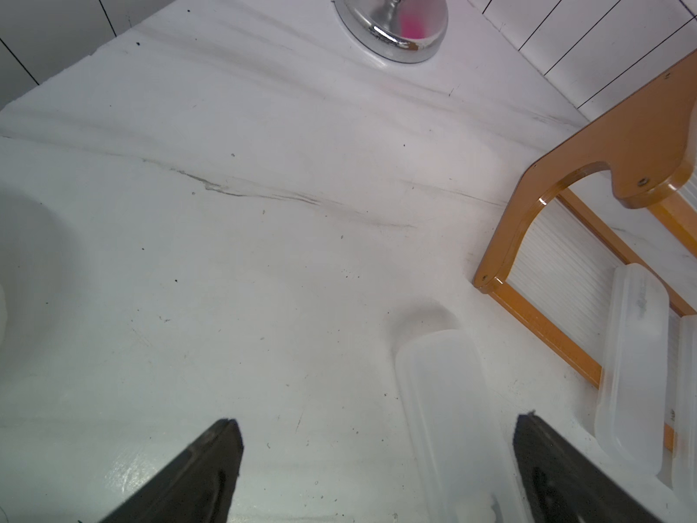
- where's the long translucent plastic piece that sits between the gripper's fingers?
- it's lying on the counter, to the left of the orange-brown framed rack.
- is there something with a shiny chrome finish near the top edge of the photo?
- yes, there is
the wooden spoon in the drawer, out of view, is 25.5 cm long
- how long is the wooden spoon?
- 25.5 cm
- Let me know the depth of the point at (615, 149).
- about 0.228 m
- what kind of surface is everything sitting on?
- a white marble-look countertop
